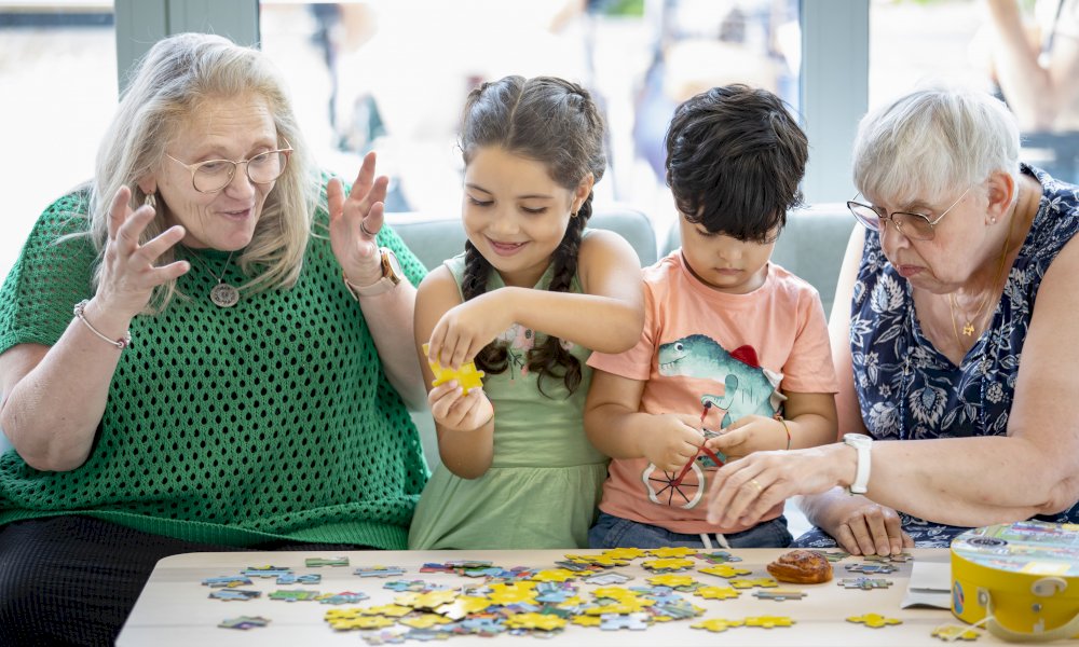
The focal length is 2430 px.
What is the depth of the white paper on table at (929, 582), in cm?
222.6
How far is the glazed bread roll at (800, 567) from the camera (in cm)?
226.6
